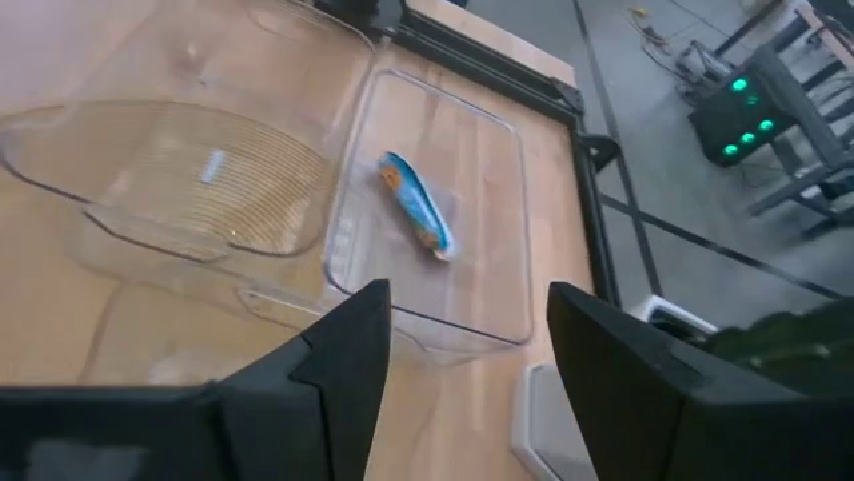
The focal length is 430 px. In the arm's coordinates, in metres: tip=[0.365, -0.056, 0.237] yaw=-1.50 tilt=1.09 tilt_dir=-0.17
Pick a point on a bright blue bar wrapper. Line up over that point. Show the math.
Bright blue bar wrapper: pixel (398, 174)
Where the gripper would land: (285, 476)
Error right in the picture ~ 0.048 m
Error up in the picture ~ 0.263 m
Picture right, in the arm's axes = (cos(yaw), sin(yaw)) = (cos(-1.50), sin(-1.50)) = (0.071, -0.997)
Picture up, in the arm's axes = (-sin(yaw), cos(yaw)) = (0.997, 0.071)
Move = error right * picture right + error up * picture up = 0.048 * (0.071, -0.997) + 0.263 * (0.997, 0.071) = (0.266, -0.029) m
New position = tip + move = (0.365, -0.056) + (0.266, -0.029) = (0.631, -0.085) m
Length of the move = sqrt(0.266**2 + (-0.029)**2) = 0.268 m
Lined up before moving (within 0.02 m)? 0.268 >= 0.02, so no
